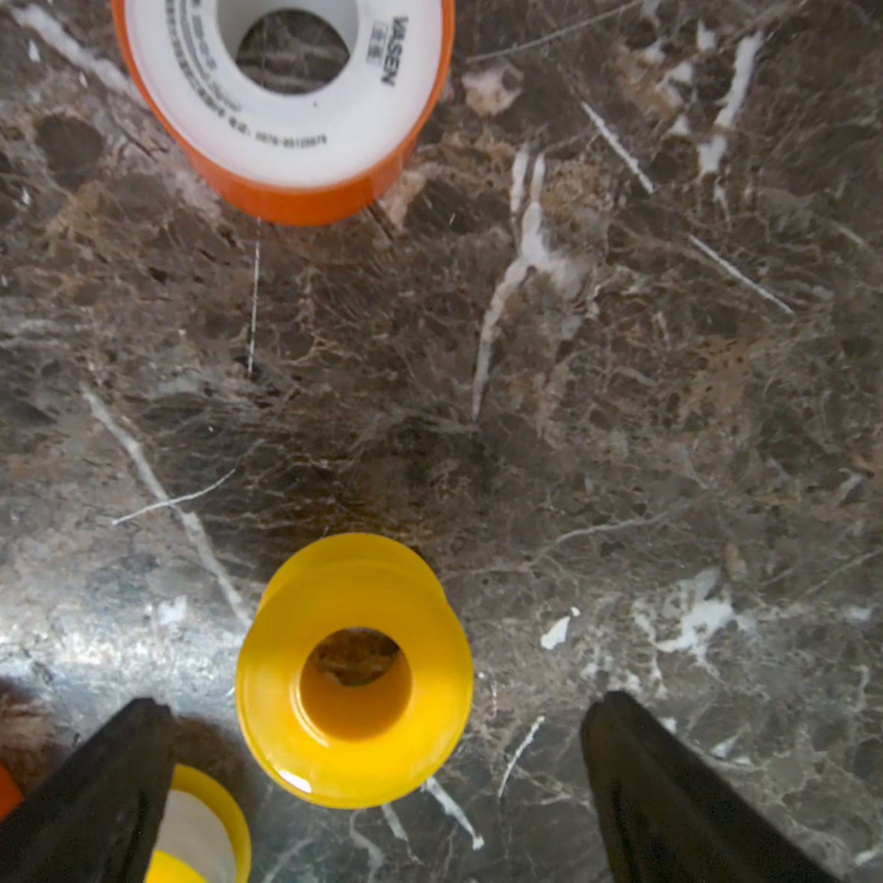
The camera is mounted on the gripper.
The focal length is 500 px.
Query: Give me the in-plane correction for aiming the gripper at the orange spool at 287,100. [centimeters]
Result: 2.1 left and 10.1 up
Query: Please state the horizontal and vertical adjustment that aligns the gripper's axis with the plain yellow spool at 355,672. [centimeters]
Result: 0.8 left and 3.6 down
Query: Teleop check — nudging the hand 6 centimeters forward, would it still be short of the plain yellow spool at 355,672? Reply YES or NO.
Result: NO
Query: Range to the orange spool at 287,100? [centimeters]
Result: 10.9
